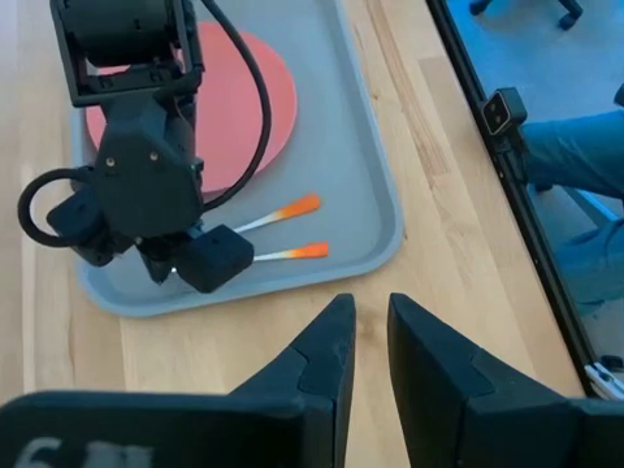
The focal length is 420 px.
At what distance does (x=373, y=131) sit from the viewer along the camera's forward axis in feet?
1.725

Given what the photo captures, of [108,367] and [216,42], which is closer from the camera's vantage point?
[108,367]

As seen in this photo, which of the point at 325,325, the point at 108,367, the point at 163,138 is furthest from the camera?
the point at 108,367

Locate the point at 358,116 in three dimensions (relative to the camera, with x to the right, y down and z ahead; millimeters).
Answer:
(61, -153, 547)

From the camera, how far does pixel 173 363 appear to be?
0.436 metres

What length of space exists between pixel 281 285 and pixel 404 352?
0.379 meters

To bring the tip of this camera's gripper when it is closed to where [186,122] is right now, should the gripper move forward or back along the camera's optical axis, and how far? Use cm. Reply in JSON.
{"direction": "forward", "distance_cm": 18.8}

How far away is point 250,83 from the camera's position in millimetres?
549

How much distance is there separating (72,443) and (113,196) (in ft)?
0.866

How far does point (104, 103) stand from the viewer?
10.95 inches

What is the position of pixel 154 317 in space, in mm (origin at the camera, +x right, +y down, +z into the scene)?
(-167, 89, 451)

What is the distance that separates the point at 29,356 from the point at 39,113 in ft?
0.955

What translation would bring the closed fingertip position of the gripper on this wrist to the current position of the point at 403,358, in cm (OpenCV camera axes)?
(0.4, 0.6, -2.2)

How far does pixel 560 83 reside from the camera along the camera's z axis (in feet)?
5.697

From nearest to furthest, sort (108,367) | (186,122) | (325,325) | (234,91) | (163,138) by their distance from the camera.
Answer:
(325,325) < (163,138) < (186,122) < (108,367) < (234,91)

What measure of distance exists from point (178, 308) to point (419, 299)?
264mm

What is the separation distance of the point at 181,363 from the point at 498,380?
0.424 m

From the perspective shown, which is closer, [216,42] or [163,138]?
[163,138]

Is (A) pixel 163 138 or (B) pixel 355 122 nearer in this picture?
(A) pixel 163 138

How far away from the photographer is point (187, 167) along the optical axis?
269 millimetres

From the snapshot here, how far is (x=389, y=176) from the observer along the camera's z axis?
507 millimetres

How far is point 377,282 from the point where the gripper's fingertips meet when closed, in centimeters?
37.8

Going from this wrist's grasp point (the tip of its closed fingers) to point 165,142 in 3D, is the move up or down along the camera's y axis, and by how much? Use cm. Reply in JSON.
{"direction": "up", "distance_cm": 7.7}

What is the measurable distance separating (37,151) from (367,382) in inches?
18.31

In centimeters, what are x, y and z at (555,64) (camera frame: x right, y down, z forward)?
(106.1, -73.8, 177.4)

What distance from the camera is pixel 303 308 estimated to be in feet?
1.525

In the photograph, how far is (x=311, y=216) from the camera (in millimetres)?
501
